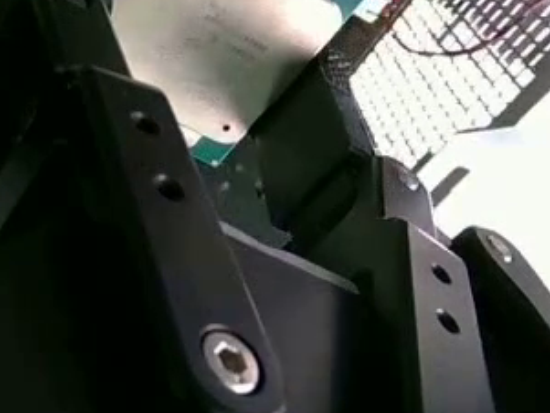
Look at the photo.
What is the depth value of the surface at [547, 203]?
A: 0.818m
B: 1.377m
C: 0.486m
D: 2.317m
C

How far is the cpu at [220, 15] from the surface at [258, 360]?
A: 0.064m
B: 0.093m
B

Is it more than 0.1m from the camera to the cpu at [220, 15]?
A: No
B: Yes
B

